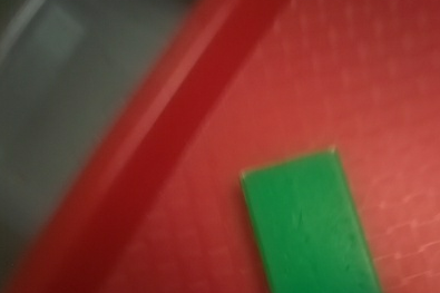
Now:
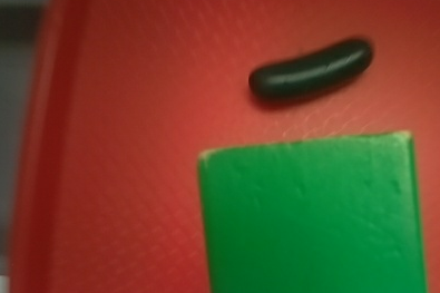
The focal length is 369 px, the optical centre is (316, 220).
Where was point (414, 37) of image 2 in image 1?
out of view
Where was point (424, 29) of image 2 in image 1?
out of view
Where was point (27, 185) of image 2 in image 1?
[85, 213]
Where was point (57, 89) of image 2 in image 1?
[212, 65]
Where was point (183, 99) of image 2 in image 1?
[414, 165]
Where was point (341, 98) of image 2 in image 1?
out of view
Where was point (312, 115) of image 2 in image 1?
out of view
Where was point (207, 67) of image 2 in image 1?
out of view
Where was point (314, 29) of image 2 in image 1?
out of view
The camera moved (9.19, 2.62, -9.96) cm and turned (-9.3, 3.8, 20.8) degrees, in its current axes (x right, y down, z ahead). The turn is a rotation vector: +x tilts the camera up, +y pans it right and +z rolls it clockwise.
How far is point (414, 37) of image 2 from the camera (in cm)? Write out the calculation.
Same point in image 1: out of view, so can't triangulate
Depth ≈ 23.1 cm
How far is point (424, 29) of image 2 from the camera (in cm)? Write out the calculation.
Same point in image 1: out of view, so can't triangulate
Depth ≈ 23.1 cm
